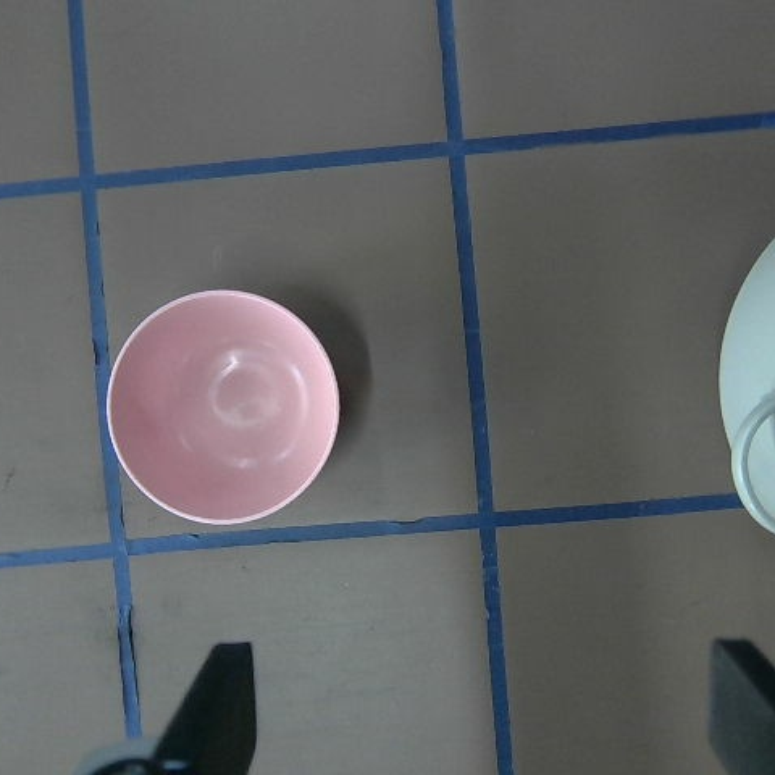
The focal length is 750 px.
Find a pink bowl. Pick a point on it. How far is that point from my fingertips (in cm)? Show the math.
Where the fingertips would meet: pixel (477, 658), depth ≈ 16.0 cm
Pink bowl: pixel (223, 399), depth ≈ 47.9 cm
Forward = object depth − fingertip depth = 47.9 − 16.0 = 31.9 cm
Right of the fingertips ≈ -13.9 cm
Down from the fingertips ≈ -5.0 cm
Total distance = √(forward² + right² + down²) = √(31.9² + (-13.9)² + (-5.0)²) = 35.2 cm
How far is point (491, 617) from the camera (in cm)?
48.0
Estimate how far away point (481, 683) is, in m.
0.481
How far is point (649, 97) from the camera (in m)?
0.471
